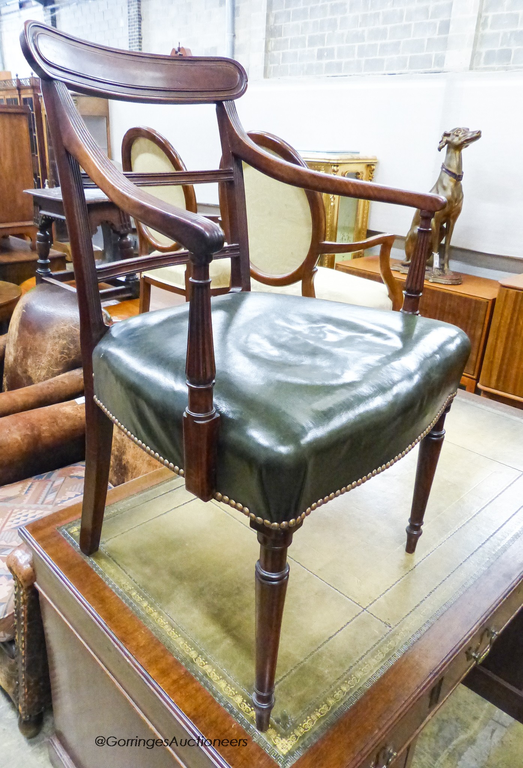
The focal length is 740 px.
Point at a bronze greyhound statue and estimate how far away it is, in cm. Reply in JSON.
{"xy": [448, 211], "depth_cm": 311.2}
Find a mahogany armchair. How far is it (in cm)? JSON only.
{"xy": [242, 339], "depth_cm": 119.0}
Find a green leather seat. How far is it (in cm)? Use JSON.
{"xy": [286, 391], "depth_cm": 101.4}
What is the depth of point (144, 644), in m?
1.215
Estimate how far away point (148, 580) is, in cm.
135.7
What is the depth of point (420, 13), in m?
3.879
